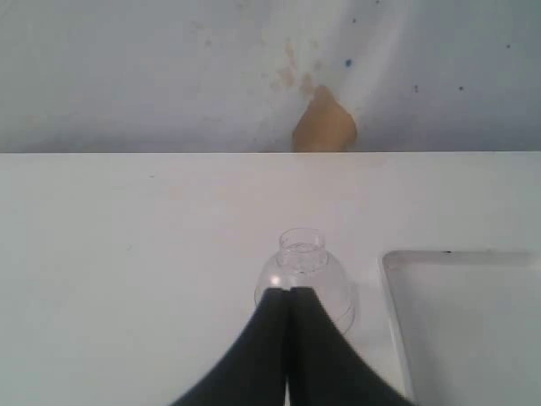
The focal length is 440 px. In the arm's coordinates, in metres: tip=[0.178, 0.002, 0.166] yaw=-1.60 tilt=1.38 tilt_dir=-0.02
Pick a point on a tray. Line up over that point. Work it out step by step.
Tray: at (479, 340)
Going straight down, the gripper lands: below the picture
Offset right in the picture ≈ 0.157 m
Offset up in the picture ≈ 0.163 m
Picture right, in the arm's axes = (cos(yaw), sin(yaw)) = (cos(-1.60), sin(-1.60)) = (-0.029, -1.000)
Picture up, in the arm's axes = (-sin(yaw), cos(yaw)) = (1.000, -0.029)
Move = offset right * picture right + offset up * picture up = 0.157 * (-0.029, -1.000) + 0.163 * (1.000, -0.029) = (0.158, -0.162) m
Target = tip + move = (0.178, 0.002) + (0.158, -0.162) = (0.336, -0.160) m
Length of the move = sqrt(0.158^2 + (-0.162)^2) = 0.226 m
Already lined up (within 0.02 m)? 0.226 >= 0.02, so no
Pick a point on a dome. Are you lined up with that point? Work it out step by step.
Dome: at (303, 276)
Going straight down, the gripper lands: below the picture
Offset right in the picture ≈ 0.013 m
Offset up in the picture ≈ 0.189 m
Picture right, in the arm's axes = (cos(yaw), sin(yaw)) = (cos(-1.60), sin(-1.60)) = (-0.029, -1.000)
Picture up, in the arm's axes = (-sin(yaw), cos(yaw)) = (1.000, -0.029)
Move = offset right * picture right + offset up * picture up = 0.013 * (-0.029, -1.000) + 0.189 * (1.000, -0.029) = (0.189, -0.018) m
Target = tip + move = (0.178, 0.002) + (0.189, -0.018) = (0.367, -0.016) m
Length of the move = sqrt(0.189^2 + (-0.018)^2) = 0.190 m
Lined up (within 0.02 m)? 0.190 >= 0.02, so no
